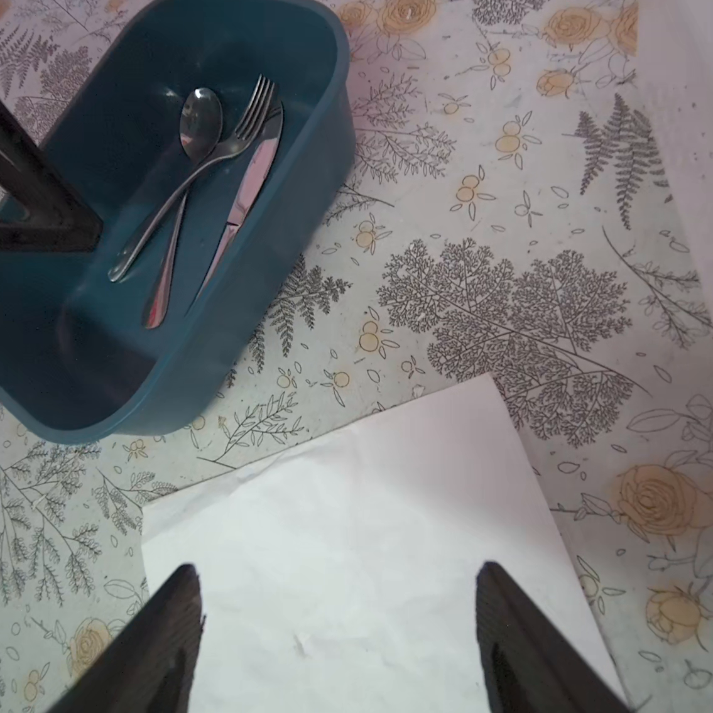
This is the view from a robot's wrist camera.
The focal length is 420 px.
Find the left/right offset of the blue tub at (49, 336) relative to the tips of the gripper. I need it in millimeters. Maybe 187 millimeters to the left.
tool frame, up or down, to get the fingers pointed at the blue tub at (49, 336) Shift down.
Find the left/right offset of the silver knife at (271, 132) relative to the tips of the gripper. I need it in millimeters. Maybe 41 millimeters to the left.
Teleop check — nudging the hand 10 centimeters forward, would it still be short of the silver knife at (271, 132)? yes
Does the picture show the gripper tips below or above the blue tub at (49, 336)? In the picture, the gripper tips are below the blue tub at (49, 336).
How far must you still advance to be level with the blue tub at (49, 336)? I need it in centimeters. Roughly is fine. Around 19 centimeters to go.
